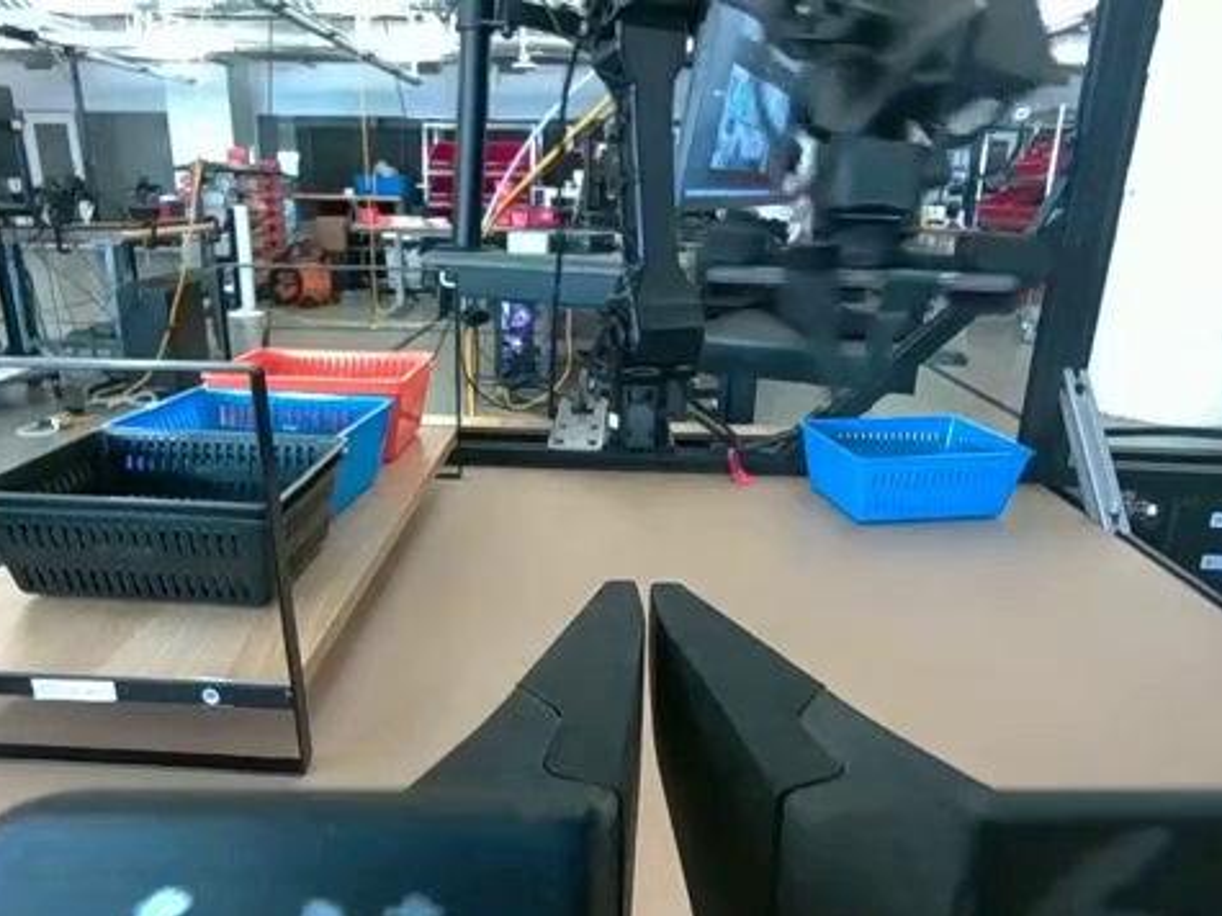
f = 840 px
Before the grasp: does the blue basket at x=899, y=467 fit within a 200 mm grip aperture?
yes
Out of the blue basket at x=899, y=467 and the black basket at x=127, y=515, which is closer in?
black basket
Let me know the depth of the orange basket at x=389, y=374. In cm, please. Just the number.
71.3
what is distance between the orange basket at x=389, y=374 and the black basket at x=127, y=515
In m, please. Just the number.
0.336
